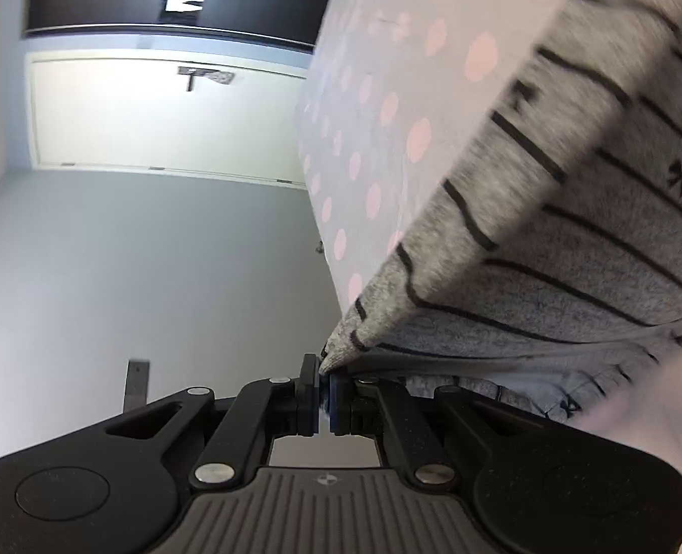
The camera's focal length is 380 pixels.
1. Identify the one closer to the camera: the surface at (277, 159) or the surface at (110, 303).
The surface at (110, 303).
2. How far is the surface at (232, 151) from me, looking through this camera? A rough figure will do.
2.3m.
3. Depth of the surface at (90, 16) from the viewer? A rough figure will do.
1.4m.
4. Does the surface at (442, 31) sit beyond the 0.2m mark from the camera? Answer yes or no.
Yes.
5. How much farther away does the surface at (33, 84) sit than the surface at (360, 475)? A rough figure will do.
1.5m.
